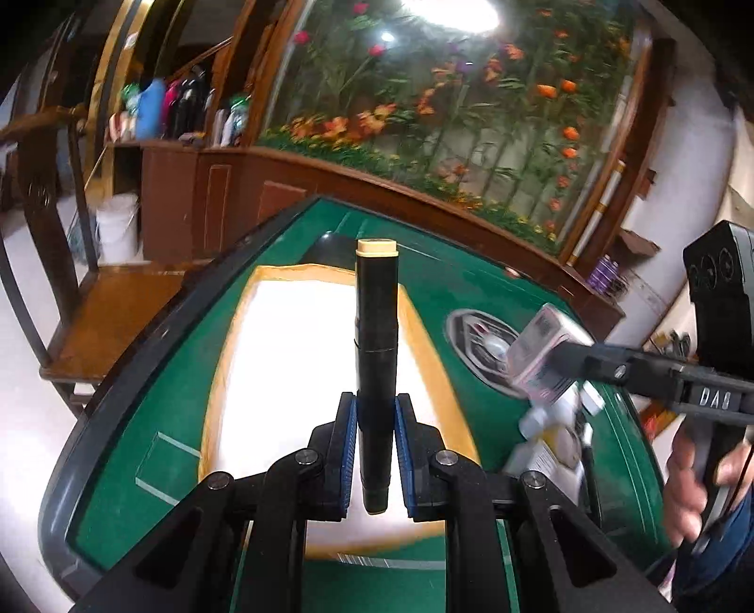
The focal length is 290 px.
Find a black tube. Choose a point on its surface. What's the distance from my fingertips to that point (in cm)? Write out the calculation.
Where the fingertips would meet: pixel (371, 401), depth ≈ 13.1 cm
Black tube: pixel (375, 339), depth ≈ 8.5 cm
Ahead = object depth − fingertip depth = 8.5 − 13.1 = -4.6 cm
Right of the fingertips ≈ 0.1 cm
Down from the fingertips ≈ -3.1 cm
Distance = √(ahead² + right² + down²) = √((-4.6)² + 0.1² + (-3.1)²) = 5.5 cm
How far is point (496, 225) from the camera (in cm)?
133.5
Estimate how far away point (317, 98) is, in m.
1.05
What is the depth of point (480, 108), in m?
1.01
